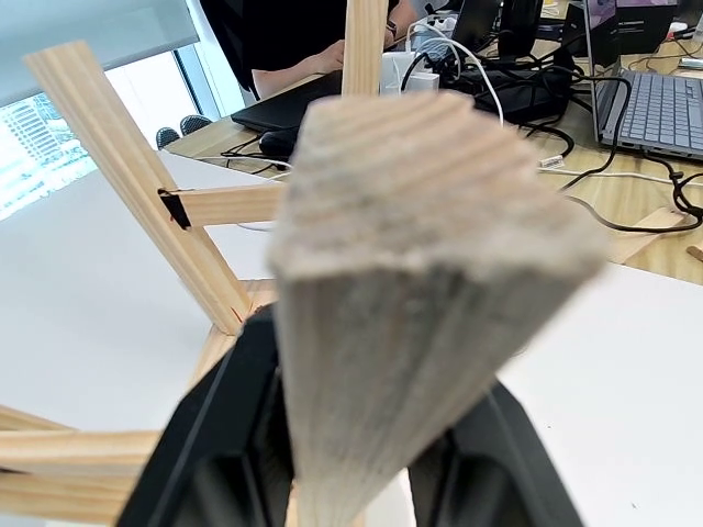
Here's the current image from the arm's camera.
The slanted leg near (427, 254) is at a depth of 1.6 inches.
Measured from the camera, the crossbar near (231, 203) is 7.7 inches away.
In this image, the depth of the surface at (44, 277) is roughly 14.9 inches.
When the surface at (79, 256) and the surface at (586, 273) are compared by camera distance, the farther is the surface at (79, 256).
